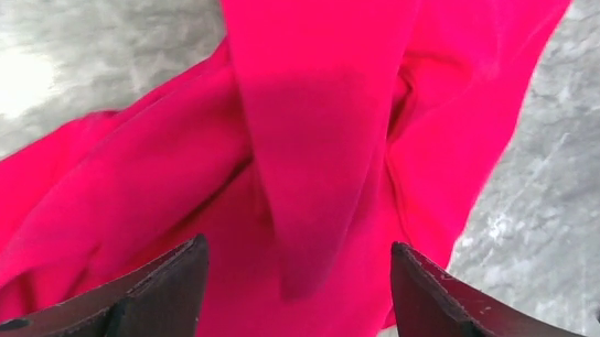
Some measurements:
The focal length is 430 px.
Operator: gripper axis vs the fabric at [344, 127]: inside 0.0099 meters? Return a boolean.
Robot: False
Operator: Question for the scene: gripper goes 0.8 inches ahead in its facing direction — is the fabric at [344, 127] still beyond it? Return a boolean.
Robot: True
